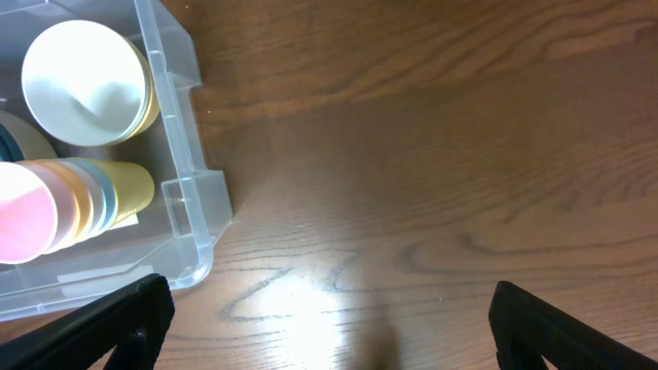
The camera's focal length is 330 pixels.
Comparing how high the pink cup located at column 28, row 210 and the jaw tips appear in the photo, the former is higher.
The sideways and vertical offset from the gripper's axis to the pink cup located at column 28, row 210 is 21.9 centimeters left and 4.7 centimeters down.
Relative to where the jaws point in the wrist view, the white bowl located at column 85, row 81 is 2.5 centimeters up.
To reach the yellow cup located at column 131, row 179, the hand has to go left.
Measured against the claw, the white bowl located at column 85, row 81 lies left.
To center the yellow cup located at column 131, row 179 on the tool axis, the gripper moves 20.5 centimeters left and 6.8 centimeters down.
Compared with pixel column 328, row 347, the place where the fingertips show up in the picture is higher.
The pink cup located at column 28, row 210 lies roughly 26.3 centimeters from the fingertips.
